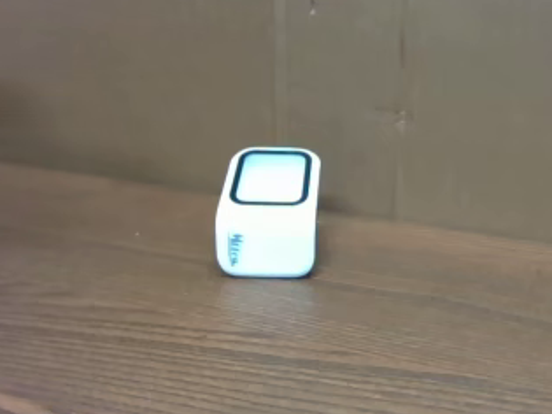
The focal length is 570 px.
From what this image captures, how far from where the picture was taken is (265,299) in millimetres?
495

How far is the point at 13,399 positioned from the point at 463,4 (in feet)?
1.619

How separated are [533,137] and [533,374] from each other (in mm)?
264

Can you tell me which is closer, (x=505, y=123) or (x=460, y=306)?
(x=460, y=306)

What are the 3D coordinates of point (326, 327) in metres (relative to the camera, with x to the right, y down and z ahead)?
(0.041, 0.096, 0.449)

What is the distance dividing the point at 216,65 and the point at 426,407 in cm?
46.8

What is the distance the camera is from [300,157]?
575mm

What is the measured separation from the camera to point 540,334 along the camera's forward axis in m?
0.422

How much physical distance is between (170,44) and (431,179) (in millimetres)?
343

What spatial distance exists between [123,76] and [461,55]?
418 mm

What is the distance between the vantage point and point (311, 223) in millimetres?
510

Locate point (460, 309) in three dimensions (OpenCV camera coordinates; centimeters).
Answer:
(15.6, 8.7, 46.2)

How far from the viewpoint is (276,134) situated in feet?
2.227

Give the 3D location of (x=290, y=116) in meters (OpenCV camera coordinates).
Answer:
(0.019, -0.102, 0.662)

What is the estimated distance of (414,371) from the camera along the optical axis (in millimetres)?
392

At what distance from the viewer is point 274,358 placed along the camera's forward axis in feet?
1.365

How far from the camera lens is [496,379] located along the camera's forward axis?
375mm

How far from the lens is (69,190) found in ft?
2.517

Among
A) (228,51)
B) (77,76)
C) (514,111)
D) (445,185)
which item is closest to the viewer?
(514,111)

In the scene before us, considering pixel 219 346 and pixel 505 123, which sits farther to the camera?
pixel 505 123

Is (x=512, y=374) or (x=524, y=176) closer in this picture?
(x=512, y=374)

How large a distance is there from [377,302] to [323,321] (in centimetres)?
5.4

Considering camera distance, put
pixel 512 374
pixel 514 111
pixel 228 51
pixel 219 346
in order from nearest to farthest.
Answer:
pixel 512 374
pixel 219 346
pixel 514 111
pixel 228 51
